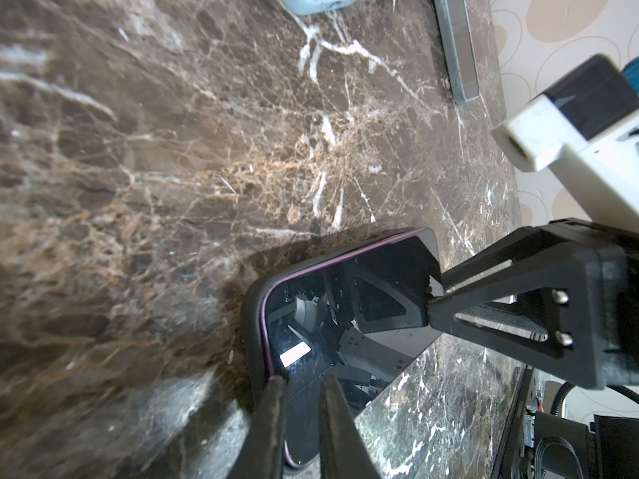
Who's closer to the camera, the dark case at 253,331 or the spot at pixel 534,450?
Answer: dark case at 253,331
Estimate the distance between the camera and the spot at pixel 61,150. Give it in cm. Just the number.
Answer: 6.8
The spot at pixel 411,271 vs the spot at pixel 211,429: is the first one nearer the camera? Return a boolean.
Answer: false
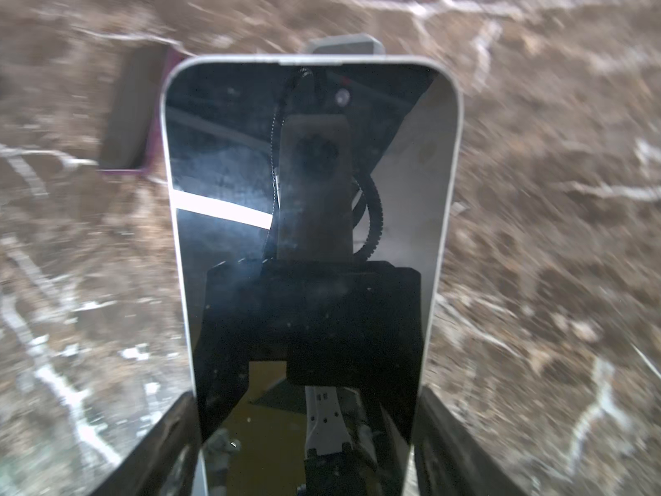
Who's closer to the camera, the spot at pixel 229,471 or the spot at pixel 77,407?
Answer: spot at pixel 229,471
Estimate the distance between the camera and the phone at 309,215. Give it in cm. Just the number.
Answer: 7.4
The spot at pixel 55,119 vs the spot at pixel 605,17: is the first one nearer the camera? Return a boolean.
Answer: false
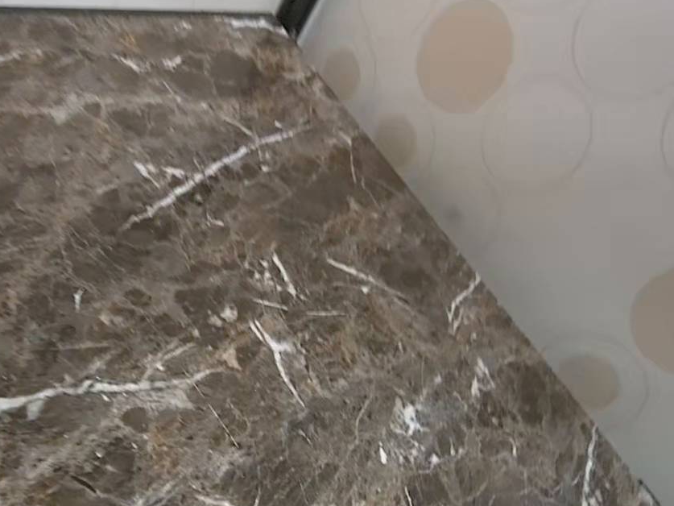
Who's closer to the camera, the spot at pixel 609,338 or the spot at pixel 156,496?
Answer: spot at pixel 156,496
Estimate the distance between the camera and the spot at pixel 246,14. Give it in cm. Just the number.
Answer: 69.4
The spot at pixel 517,68 vs the spot at pixel 219,163: is the first one nearer the camera? Return a boolean.
Answer: false
